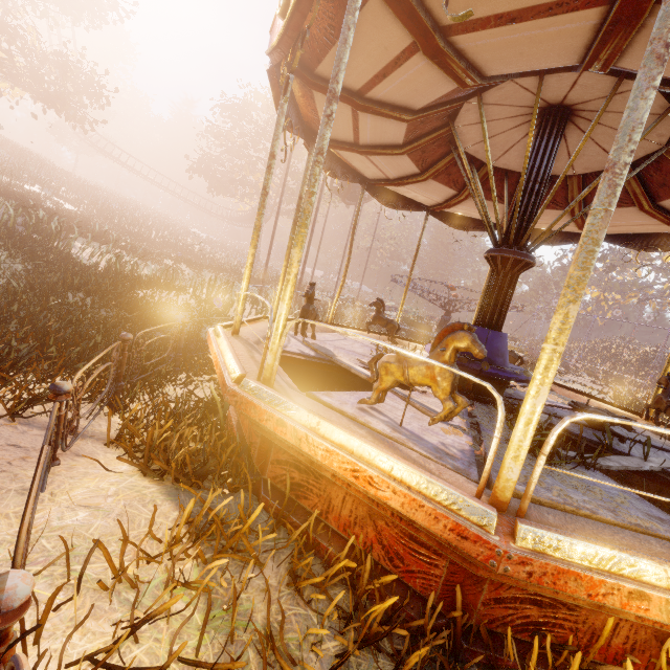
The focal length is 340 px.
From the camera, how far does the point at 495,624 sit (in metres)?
2.10

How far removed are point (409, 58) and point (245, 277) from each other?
118 inches

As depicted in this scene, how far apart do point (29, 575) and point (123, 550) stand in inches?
27.1

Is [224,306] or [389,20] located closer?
[389,20]

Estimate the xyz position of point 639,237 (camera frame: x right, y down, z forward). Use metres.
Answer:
(6.21, -2.00, 6.84)

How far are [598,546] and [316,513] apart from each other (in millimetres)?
1842

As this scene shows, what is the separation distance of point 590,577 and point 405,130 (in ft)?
17.5

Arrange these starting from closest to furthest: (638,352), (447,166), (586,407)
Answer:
(586,407)
(447,166)
(638,352)

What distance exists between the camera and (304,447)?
2.25 m

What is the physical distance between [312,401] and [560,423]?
5.72 feet

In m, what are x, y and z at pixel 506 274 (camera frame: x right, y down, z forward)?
(2.55, -0.90, 5.00)

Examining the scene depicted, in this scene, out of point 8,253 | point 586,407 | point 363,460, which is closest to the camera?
point 363,460

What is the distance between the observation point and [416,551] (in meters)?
2.26

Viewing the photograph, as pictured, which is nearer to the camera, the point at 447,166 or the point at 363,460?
the point at 363,460

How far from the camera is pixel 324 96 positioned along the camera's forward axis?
453 cm

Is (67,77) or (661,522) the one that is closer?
(661,522)

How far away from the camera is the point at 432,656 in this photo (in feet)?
7.08

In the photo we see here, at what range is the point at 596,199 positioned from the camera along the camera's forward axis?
1660mm

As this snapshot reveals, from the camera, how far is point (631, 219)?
5.89 metres

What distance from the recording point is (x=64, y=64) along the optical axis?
19750 mm

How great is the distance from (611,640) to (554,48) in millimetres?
4400

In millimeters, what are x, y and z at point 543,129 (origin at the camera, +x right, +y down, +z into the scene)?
(2964, -2919, 4754)

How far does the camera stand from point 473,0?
261 centimetres
